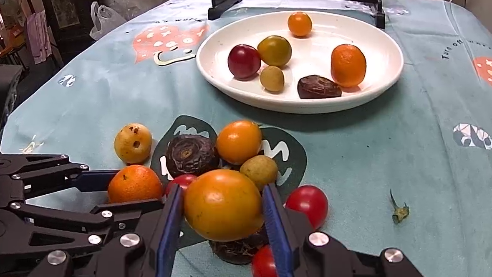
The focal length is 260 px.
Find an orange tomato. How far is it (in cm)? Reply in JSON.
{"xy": [223, 201], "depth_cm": 10.9}
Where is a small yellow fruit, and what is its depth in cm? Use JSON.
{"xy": [132, 144], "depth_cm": 22.2}
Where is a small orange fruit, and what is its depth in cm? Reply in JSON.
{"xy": [348, 59], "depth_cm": 22.5}
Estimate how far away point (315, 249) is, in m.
0.071
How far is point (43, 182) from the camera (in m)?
0.159
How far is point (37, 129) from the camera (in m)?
0.318
